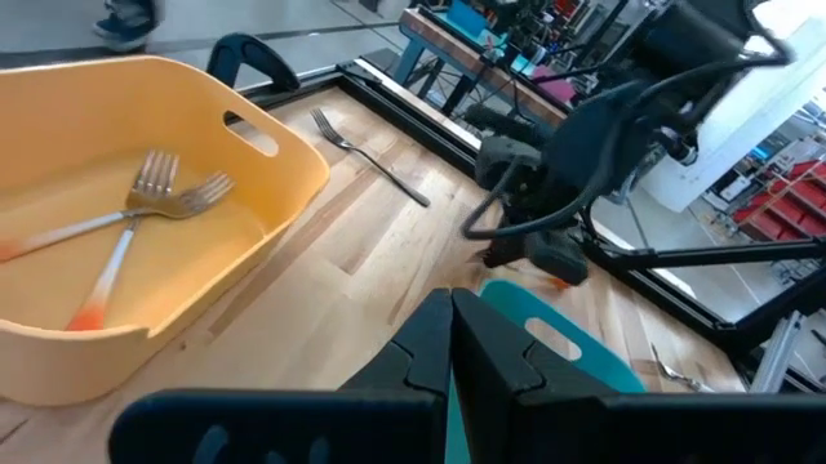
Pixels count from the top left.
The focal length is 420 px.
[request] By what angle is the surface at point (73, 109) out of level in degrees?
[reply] About 85 deg
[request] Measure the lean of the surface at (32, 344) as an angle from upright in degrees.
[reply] About 11 deg
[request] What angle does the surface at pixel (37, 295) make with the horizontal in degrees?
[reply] About 3 deg
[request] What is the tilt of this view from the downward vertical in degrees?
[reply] About 58 deg
